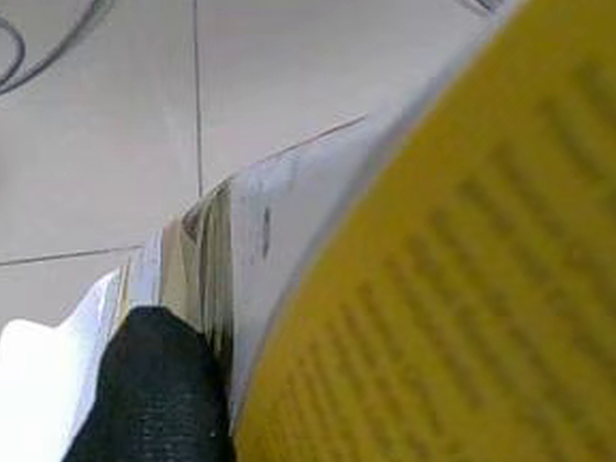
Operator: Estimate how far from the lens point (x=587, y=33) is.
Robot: ~2 inches
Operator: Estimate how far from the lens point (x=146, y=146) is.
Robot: ~36 inches
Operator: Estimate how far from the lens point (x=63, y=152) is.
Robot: ~36 inches
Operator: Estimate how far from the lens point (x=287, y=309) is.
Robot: ~3 inches
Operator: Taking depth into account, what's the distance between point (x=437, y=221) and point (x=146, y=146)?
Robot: ~34 inches
